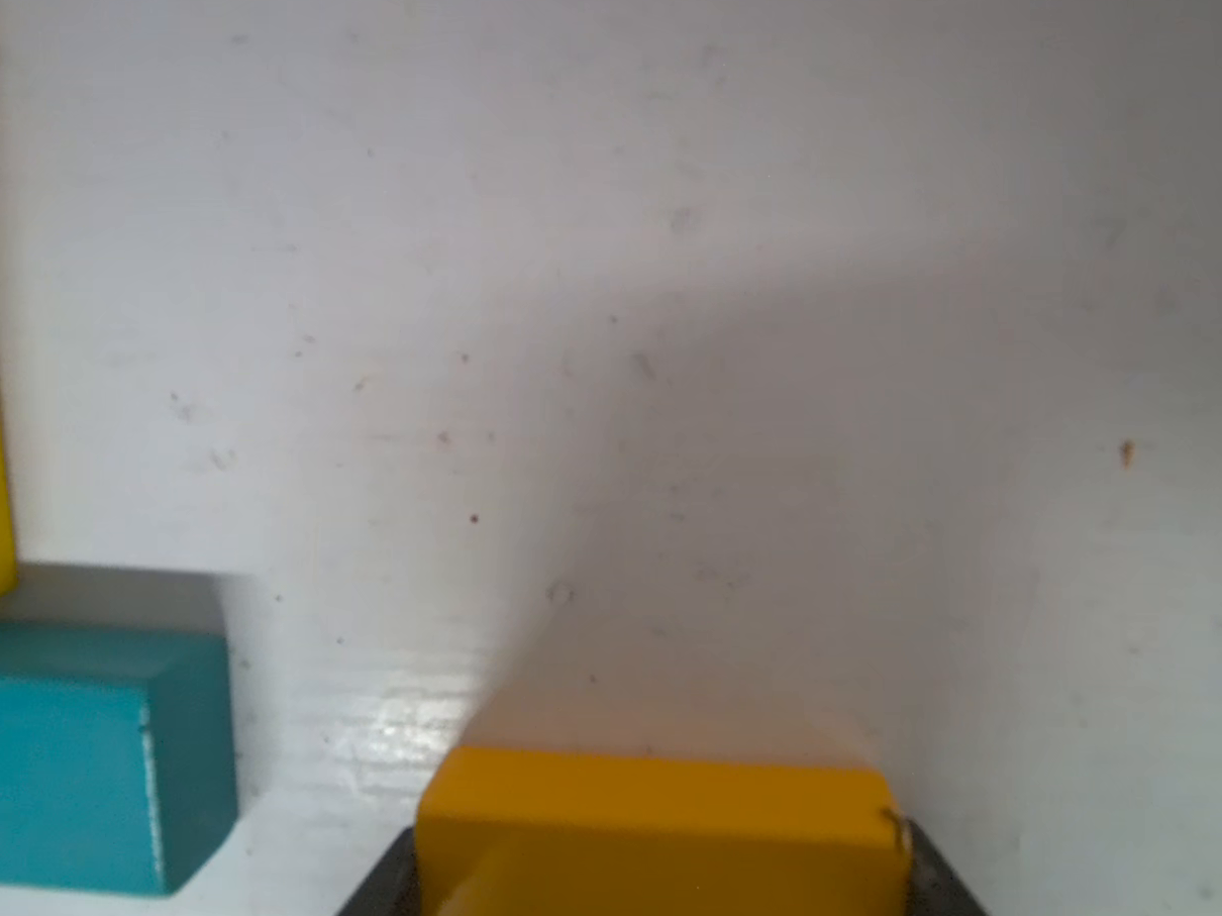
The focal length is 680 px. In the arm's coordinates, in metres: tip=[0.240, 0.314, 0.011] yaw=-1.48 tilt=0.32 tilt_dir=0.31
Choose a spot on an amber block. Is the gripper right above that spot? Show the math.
Amber block: pixel (658, 896)
Spot straight below the gripper: (644, 861)
Error right in the picture ≈ 0.003 m
Error up in the picture ≈ 0.007 m (measured parallel to the ground, though from here the point appears below the landing spot)
Picture right, in the arm's axes = (cos(yaw), sin(yaw)) = (cos(-1.48), sin(-1.48)) = (0.091, -0.996)
Picture up, in the arm's axes = (-sin(yaw), cos(yaw)) = (0.996, 0.091)
Move = error right × picture right + error up × picture up = 0.003 × (0.091, -0.996) + 0.007 × (0.996, 0.091) = (0.007, -0.002) m
Target = tip + move = (0.240, 0.314) + (0.007, -0.002) = (0.247, 0.312) m
Length of the move = √(0.007² + (-0.002)²) = 0.007 m
Lined up (within 0.02 m)? 0.007 < 0.02, so yes
